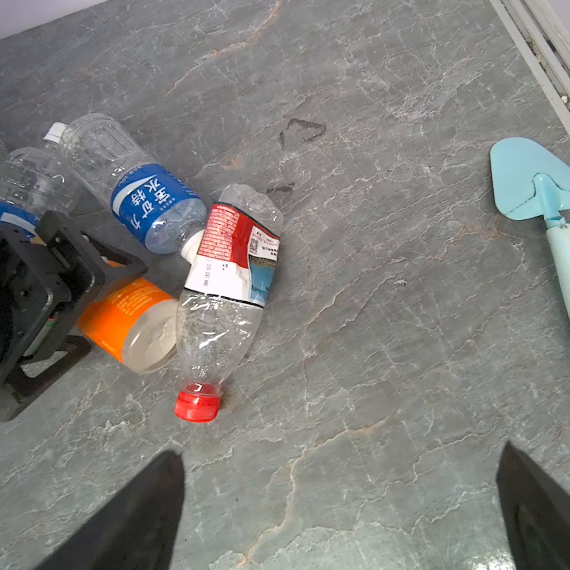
What is the distance between the pale blue trowel near (538, 186) and the blue-labelled bottle near (149, 199), measured point to point?
[A] 209 millimeters
[B] 314 millimeters
Answer:
B
Along the viewing direction, how far away is the pale blue trowel?
[A] 581 millimeters
[B] 291 millimeters
Answer:
B
Along whichever side is longest, how long is the blue-labelled bottle near (149, 199)?
[A] 138 millimeters
[B] 284 millimeters
Answer:
A
